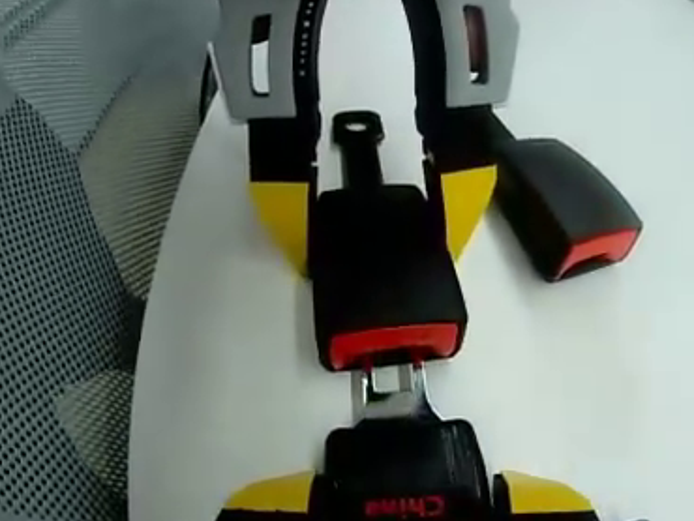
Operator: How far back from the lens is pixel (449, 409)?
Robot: 13.3cm
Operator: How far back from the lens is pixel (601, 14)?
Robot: 37.7cm
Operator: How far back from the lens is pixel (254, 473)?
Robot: 12.3cm
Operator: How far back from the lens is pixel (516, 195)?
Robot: 16.7cm
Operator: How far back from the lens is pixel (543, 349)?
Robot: 14.4cm
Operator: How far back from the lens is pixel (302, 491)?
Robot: 8.9cm
